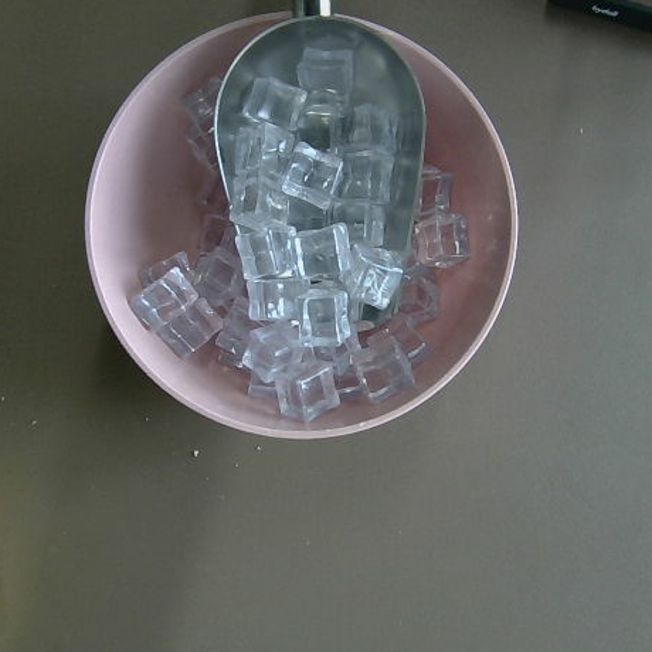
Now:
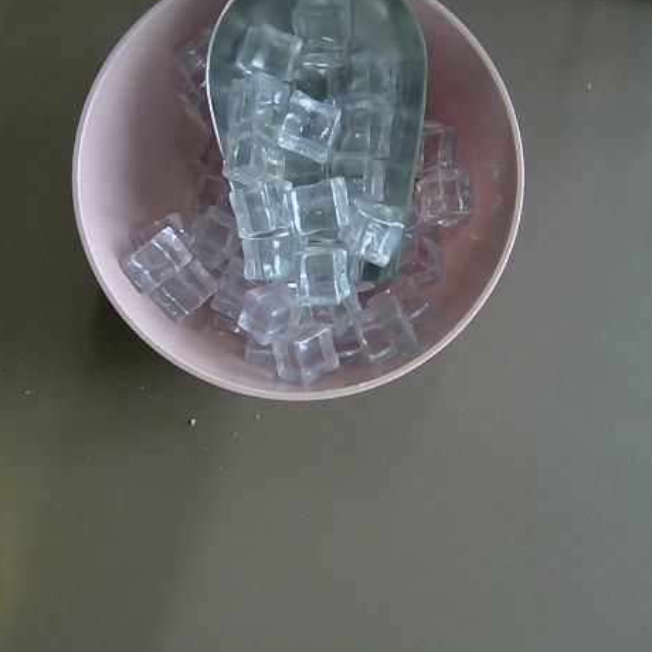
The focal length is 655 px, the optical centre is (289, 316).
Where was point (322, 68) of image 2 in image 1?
[325, 117]
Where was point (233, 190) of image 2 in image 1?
[239, 234]
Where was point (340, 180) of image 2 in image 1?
[342, 227]
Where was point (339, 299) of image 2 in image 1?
[340, 340]
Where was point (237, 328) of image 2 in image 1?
[241, 364]
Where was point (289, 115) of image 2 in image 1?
[294, 165]
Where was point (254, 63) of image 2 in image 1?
[260, 113]
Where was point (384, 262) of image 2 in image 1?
[384, 305]
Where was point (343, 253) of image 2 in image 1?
[344, 295]
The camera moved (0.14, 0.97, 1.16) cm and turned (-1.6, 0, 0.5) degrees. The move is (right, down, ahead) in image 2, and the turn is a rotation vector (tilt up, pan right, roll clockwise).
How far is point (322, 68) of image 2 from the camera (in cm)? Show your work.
Match in image 1: (325, 117)
Lens distortion: small
With the camera's turn undone = (325, 117) rotated by (1.6, 0, -0.5) degrees = (323, 97)
Disparity in y = 97 - 68 = 29 px
Pixels from centre = 97 - 316 = -219 px
Depth = (focal length * move down - pixels from centre * move ahead) / disparity = (655 * 0.97 - (-219) * 1.16) / 29 = (635.35 - (-254.04)) / 29 = 889.39 / 29 = 30.7 cm
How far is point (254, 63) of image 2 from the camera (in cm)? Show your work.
Match in image 1: (260, 113)
Lens distortion: small
With the camera's turn undone = (260, 113) rotated by (1.6, 0, -0.5) degrees = (258, 93)
Disparity in y = 93 - 63 = 30 px
Pixels from centre = 93 - 316 = -223 px
Depth = (focal length * move down - pixels from centre * move ahead) / disparity = (655 * 0.97 - (-223) * 1.16) / 30 = (635.35 - (-258.68)) / 30 = 894.03 / 30 = 29.8 cm
